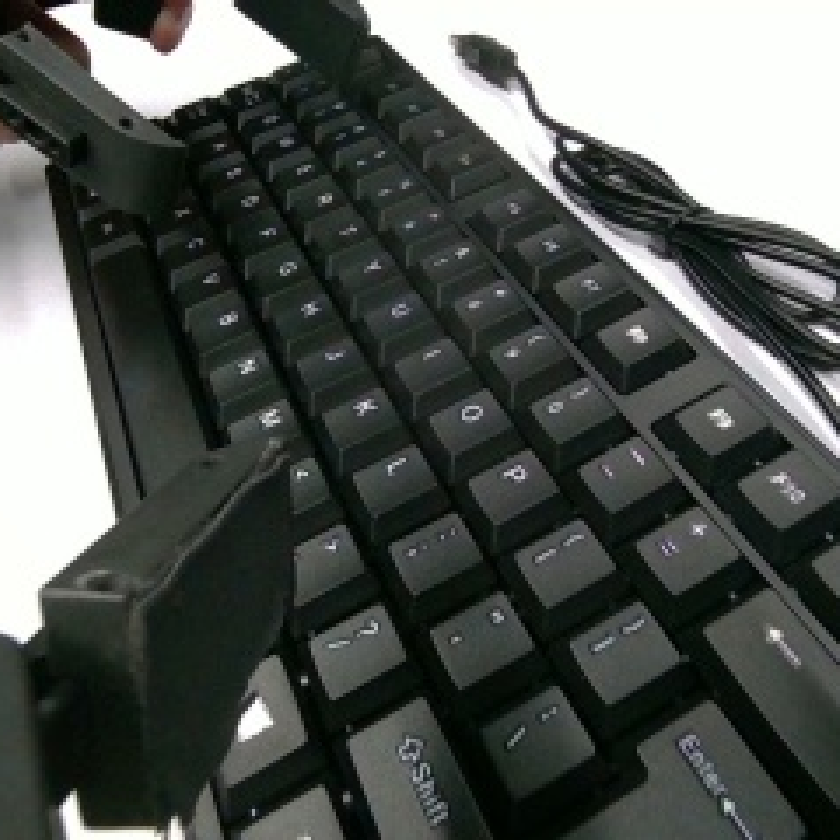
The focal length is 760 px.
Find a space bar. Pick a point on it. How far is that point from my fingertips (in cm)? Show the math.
Where the fingertips would meet: at (566, 465), depth ≈ 11.2 cm
Space bar: at (166, 435), depth ≈ 17.0 cm
Forward = object depth − fingertip depth = 17.0 − 11.2 = 5.8 cm
Right of the fingertips ≈ -8.5 cm
Down from the fingertips ≈ -0.3 cm
Distance = √(forward² + right² + down²) = √(5.8² + (-8.5)² + (-0.3)²) = 10.3 cm
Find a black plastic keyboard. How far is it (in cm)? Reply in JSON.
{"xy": [586, 656], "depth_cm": 12.2}
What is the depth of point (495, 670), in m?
0.123
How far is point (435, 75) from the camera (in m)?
0.300
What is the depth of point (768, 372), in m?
0.180
